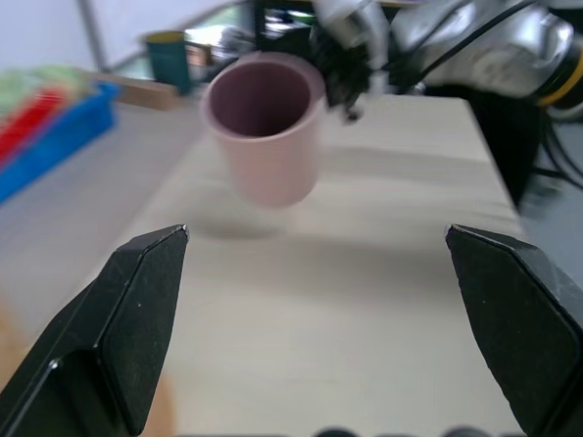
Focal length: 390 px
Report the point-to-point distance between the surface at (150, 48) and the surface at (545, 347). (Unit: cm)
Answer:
About 80.1 centimetres apart.
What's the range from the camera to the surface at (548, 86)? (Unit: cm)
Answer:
It's 31.7 centimetres away.
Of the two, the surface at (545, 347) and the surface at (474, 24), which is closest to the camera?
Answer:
The surface at (545, 347) is the nearer one.
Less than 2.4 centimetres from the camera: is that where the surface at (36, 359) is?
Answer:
No.
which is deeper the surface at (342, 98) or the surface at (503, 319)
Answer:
The surface at (342, 98), by depth.
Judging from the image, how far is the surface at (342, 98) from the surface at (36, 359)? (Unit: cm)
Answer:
Roughly 29.9 centimetres in a straight line.
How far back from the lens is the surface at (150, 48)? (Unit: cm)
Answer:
Its depth is about 72.0 centimetres.
